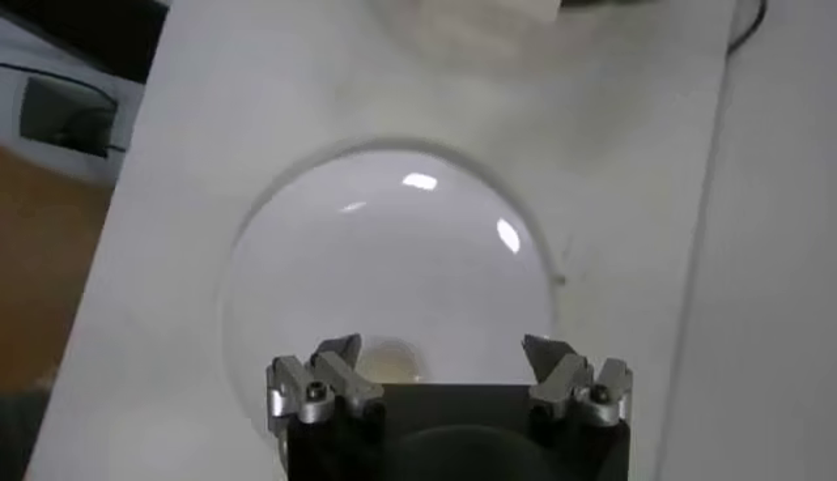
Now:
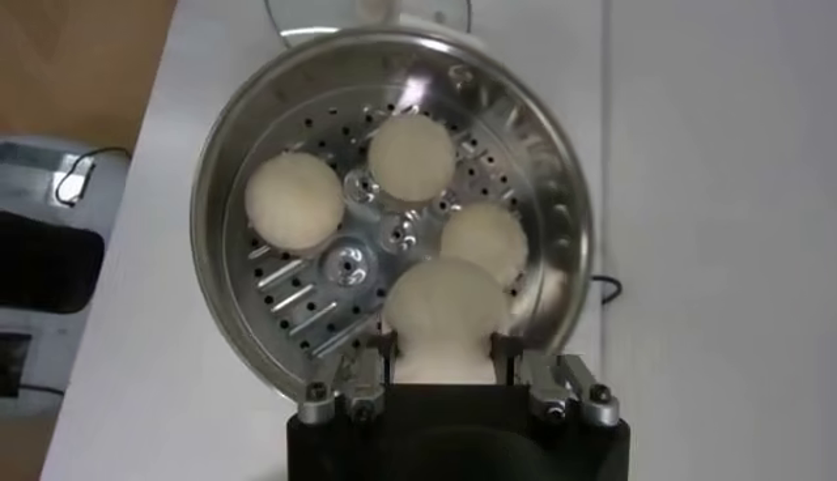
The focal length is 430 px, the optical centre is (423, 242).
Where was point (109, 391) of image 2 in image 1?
[206, 27]
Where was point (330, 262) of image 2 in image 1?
out of view
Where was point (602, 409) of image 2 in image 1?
on the gripper
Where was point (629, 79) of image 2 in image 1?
out of view
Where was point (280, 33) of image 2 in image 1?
out of view
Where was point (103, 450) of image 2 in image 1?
[200, 80]
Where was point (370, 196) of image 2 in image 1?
out of view
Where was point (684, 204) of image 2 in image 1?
out of view
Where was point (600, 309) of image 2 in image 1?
[724, 61]
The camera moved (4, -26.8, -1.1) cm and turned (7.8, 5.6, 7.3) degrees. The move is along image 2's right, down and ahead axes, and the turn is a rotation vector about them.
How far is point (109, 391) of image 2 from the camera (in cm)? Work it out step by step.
Match in image 1: (206, 27)
Lens distortion: small
Without the rotation = (206, 27) rotated by (-7.8, -5.6, -7.3) degrees = (141, 117)
Parallax in y = 117 - 391 = -274 px
Pixels from centre = 117 - 242 = -125 px
Depth = (focal length · move down - pixels from centre · move ahead) / parallax = (430 · (-26.8) - (-125) · (-1.1)) / (-274) = (-11524 - 137.5) / (-274) = -11661.5 / (-274) = 42.6 cm
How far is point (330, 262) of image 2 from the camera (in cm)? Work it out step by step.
Match in image 1: out of view, so can't triangulate
Estimated depth ≈ 35.4 cm
